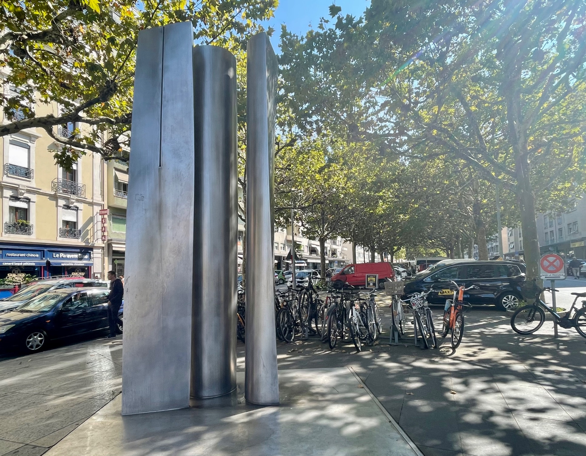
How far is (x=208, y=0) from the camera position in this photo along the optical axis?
9094 mm

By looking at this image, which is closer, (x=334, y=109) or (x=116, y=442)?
(x=116, y=442)

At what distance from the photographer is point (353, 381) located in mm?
5398

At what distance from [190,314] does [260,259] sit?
3.33ft

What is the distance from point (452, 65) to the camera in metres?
11.0

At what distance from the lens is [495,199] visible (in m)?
27.3

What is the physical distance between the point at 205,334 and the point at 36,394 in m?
2.48

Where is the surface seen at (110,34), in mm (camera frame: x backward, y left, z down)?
(-8469, 3854, -4073)

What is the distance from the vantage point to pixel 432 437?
3.70m

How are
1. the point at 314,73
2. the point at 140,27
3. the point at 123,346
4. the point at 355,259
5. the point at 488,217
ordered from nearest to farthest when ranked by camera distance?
the point at 123,346
the point at 140,27
the point at 314,73
the point at 488,217
the point at 355,259

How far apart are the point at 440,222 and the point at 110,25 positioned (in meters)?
32.4

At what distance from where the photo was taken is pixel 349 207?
1128 inches

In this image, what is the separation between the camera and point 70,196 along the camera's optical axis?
26609mm

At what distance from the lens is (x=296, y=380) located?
5559mm

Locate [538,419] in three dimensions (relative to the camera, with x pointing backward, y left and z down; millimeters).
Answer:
(-4078, -2490, 1944)

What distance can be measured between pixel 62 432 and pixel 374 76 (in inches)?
378

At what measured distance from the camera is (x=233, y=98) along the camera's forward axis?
5492 millimetres

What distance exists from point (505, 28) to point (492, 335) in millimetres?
7245

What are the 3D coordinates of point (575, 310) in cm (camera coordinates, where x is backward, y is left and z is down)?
(-814, -573, 168)

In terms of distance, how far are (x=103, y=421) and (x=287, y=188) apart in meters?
17.3

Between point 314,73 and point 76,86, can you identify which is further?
point 314,73

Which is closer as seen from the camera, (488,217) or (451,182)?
(451,182)

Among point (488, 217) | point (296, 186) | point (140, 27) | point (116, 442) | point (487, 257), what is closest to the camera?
point (116, 442)
